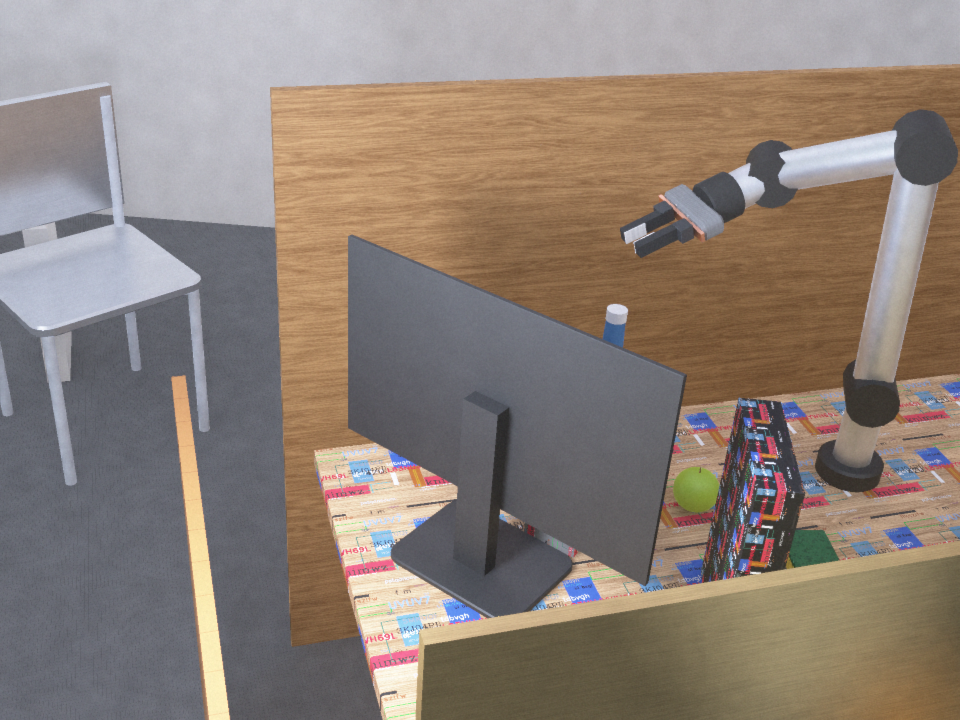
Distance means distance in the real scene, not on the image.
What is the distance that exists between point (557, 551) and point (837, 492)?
1.606 feet

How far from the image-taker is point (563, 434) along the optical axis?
1412 millimetres

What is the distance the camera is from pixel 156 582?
2592 millimetres

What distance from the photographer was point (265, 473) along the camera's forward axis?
9.685 ft

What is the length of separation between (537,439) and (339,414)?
31.45 inches

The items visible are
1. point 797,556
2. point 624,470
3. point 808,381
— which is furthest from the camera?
point 808,381

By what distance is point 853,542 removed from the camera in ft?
5.576

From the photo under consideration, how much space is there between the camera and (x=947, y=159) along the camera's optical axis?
1514 mm

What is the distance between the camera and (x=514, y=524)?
66.43 inches

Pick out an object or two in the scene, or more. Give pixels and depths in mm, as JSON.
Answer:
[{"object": "monitor", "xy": [507, 430], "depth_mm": 1471}]

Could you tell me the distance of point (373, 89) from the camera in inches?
72.77

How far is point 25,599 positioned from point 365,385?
4.378ft

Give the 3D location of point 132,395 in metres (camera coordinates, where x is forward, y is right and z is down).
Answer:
(3.214, -0.978, 0.100)

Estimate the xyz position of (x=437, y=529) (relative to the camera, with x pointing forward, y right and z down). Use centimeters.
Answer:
(165.2, -6.1, 24.5)

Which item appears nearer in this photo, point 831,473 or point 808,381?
point 831,473

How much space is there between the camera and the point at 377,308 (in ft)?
5.027

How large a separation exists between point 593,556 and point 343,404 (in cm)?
81.9

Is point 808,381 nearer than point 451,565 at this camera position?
No
